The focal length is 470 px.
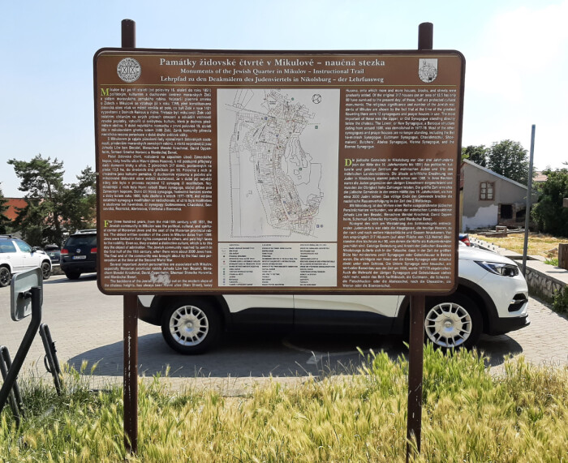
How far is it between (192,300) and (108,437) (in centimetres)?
286

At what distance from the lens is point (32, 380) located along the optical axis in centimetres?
414

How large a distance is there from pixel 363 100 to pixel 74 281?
15605 millimetres

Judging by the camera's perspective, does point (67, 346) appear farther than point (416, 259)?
Yes

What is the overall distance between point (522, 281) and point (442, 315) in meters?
1.17

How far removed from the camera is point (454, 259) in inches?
120

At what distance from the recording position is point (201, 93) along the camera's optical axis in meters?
3.03

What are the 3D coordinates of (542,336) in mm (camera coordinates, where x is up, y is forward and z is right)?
(-1541, 6918, 3805)

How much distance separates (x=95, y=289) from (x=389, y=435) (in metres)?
12.0

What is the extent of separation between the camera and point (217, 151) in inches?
120

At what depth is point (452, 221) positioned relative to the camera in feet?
9.86

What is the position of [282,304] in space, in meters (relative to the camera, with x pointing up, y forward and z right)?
(-0.90, 5.80, -0.02)

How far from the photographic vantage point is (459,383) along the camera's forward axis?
3.84 meters

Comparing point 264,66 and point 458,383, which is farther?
point 458,383

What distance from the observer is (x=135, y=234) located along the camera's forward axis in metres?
3.06

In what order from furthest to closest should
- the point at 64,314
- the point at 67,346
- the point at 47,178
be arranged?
1. the point at 47,178
2. the point at 64,314
3. the point at 67,346

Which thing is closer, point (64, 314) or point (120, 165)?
point (120, 165)

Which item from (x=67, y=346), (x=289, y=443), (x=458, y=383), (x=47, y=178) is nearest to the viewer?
(x=289, y=443)

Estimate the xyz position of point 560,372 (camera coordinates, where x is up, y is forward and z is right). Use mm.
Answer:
(-1224, 4074, 2396)

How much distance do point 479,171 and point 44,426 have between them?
5375 cm

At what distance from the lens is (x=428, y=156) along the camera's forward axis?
3016 mm

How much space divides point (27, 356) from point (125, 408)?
4.05 m

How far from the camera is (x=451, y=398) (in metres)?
3.65
